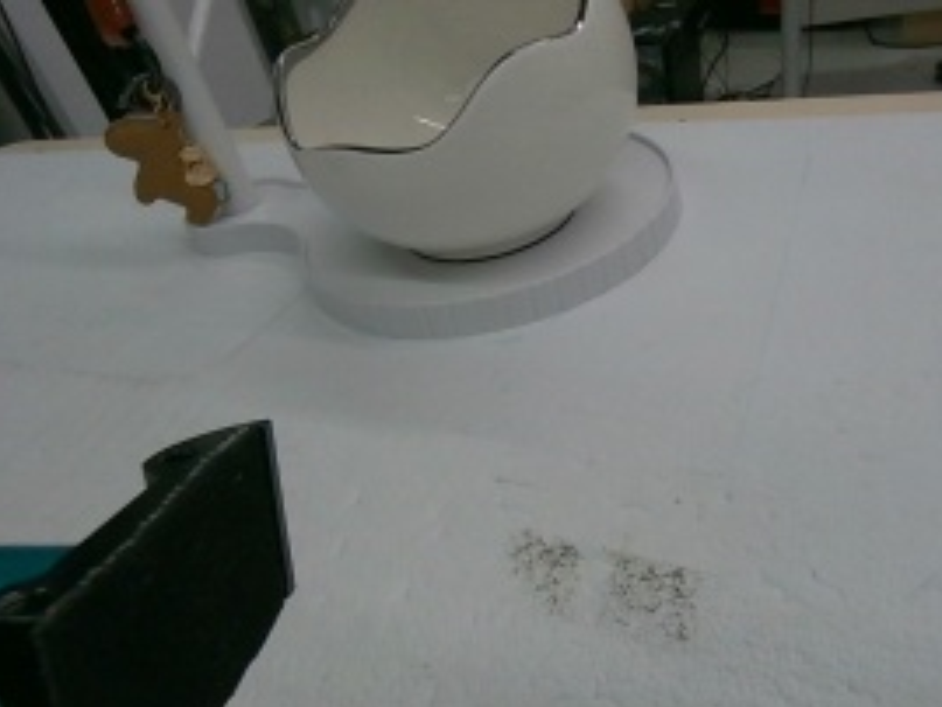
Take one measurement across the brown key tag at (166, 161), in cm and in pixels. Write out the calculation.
True span: about 3.4 cm
Edge pixels: (135, 182), (194, 144)
Apparent span = sqrt((194 - 135)^2 + (182 - 144)^2) = 70 px
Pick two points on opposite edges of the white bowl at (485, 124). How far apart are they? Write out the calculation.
True span: about 12.5 cm
Edge pixels: (285, 129), (628, 129)
Apparent span = 628 - 285 = 343 px
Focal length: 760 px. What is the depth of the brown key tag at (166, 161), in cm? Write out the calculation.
Depth = focal length * true span / apparent span = 760 * 3.4 / 70 = 36.9 cm
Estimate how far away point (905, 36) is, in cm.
216.7
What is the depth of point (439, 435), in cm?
24.3
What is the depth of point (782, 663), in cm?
16.4
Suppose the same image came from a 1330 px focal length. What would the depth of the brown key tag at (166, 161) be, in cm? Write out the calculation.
Depth = focal length * true span / apparent span = 1330 * 3.4 / 70 = 64.6 cm
